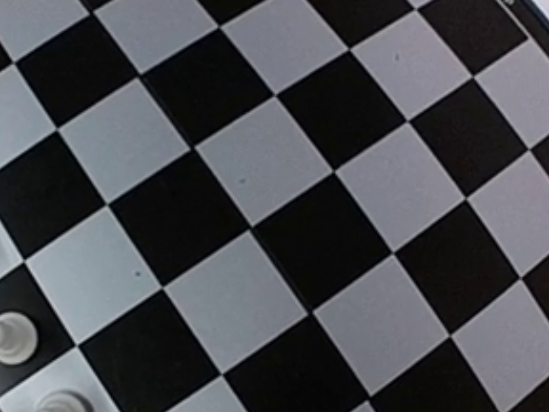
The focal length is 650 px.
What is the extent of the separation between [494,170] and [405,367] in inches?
2.83

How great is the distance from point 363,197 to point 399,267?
2.5cm

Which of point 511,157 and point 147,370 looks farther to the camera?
point 511,157

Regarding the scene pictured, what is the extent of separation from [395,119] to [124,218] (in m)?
0.093

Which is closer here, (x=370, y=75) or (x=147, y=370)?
(x=147, y=370)

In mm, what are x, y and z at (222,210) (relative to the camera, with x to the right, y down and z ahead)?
(-16, 1, 200)

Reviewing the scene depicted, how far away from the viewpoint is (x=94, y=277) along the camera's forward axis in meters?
0.191

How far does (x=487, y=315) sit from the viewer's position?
198mm

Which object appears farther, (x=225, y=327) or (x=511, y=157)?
(x=511, y=157)

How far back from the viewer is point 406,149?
21.0 cm

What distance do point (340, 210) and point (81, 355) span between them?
3.59 inches

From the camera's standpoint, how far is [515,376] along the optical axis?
7.65 inches

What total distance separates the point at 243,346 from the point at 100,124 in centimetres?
8.4

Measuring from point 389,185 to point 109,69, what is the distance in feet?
0.326

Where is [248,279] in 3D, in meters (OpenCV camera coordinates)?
(-0.008, 0.022, 0.195)

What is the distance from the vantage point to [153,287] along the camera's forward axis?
19.2cm

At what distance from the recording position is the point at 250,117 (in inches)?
8.21

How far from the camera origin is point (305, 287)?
196 mm

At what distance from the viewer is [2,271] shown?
7.45 inches

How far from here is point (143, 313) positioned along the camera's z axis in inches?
7.47

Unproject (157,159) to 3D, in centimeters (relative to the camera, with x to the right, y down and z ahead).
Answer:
(-3.7, -1.5, 20.3)
